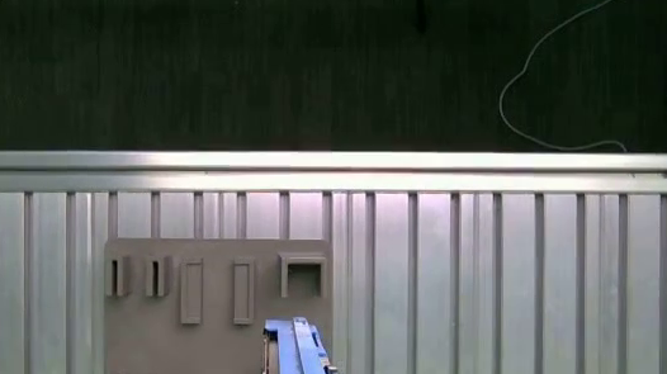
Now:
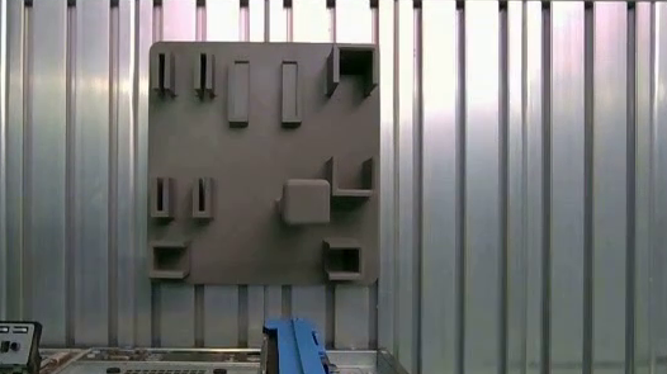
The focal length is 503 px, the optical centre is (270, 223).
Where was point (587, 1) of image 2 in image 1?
[538, 194]
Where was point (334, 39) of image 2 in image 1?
[287, 236]
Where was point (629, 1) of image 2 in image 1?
[578, 194]
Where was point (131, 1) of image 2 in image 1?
[87, 195]
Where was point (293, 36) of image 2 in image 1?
[246, 232]
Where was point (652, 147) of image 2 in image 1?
[599, 338]
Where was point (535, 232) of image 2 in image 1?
out of view
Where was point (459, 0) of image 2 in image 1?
[412, 193]
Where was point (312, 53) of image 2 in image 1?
[265, 251]
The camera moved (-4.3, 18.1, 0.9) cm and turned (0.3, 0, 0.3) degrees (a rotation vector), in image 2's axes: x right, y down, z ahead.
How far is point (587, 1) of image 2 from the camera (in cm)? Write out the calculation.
Match in image 1: (538, 194)
Lens distortion: small
Without the rotation = (538, 194) rotated by (-0.3, 0, -0.3) degrees = (538, 195)
Parallax in y = 195 − 1 = 194 px
Pixels from centre = 195 − 223 = -28 px
Depth = (focal length × move down − pixels from centre × move ahead) ÷ parallax = (503 × 18.1 − (-28) × 0.9) ÷ 194 = (9104.3 − (-25.2)) ÷ 194 = 9129.5 ÷ 194 = 47.1 cm
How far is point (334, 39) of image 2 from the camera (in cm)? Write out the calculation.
Match in image 1: (287, 236)
Lens distortion: small
Without the rotation = (287, 236) rotated by (-0.3, 0, -0.3) degrees = (287, 239)
Parallax in y = 239 − 39 = 200 px
Pixels from centre = 239 − 223 = 16 px
Depth = (focal length × move down − pixels from centre × move ahead) ÷ parallax = (503 × 18.1 − 16 × 0.9) ÷ 200 = (9104.3 − 14.4) ÷ 200 = 9089.9 ÷ 200 = 45.4 cm
